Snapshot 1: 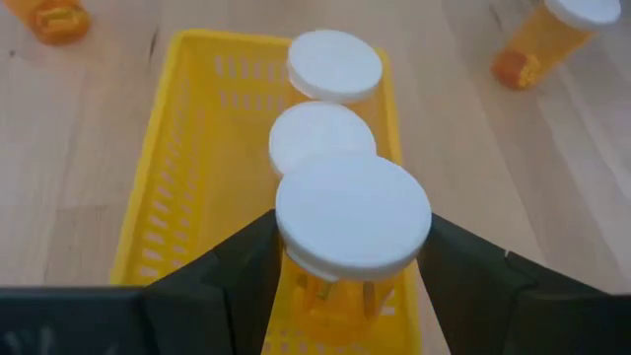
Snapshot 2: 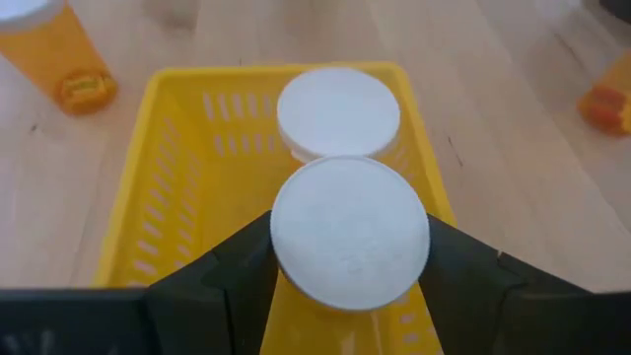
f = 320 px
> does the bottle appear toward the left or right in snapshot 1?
Right
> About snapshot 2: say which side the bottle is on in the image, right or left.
Left
